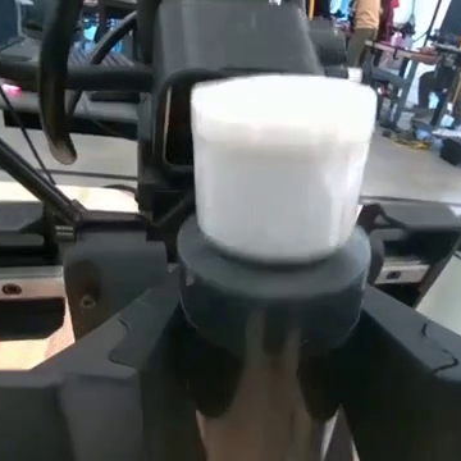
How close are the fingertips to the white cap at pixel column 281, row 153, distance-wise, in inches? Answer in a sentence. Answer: It measures 2.1 inches.
